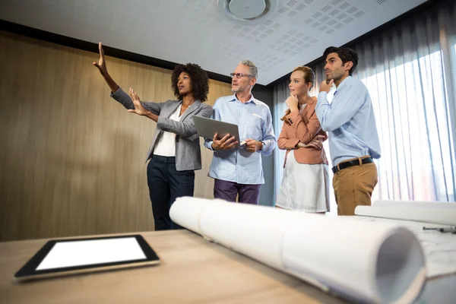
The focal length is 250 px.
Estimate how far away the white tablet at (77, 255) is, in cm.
39.5
